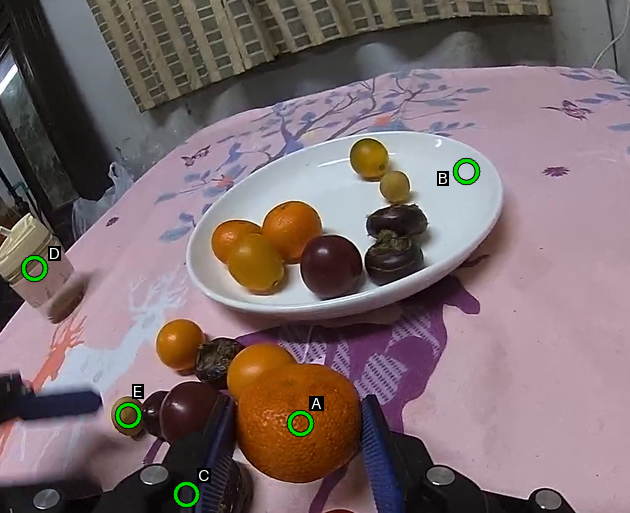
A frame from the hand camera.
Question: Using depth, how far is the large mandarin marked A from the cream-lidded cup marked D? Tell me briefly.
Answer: 392 millimeters

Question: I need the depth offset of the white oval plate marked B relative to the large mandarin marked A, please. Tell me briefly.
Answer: Looks like 188 millimeters.

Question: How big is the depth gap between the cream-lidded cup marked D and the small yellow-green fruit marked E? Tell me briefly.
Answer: 140 millimeters farther.

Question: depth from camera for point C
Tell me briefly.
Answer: Roughly 65 millimeters.

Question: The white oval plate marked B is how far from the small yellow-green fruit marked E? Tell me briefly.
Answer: Estimated: 311 millimeters.

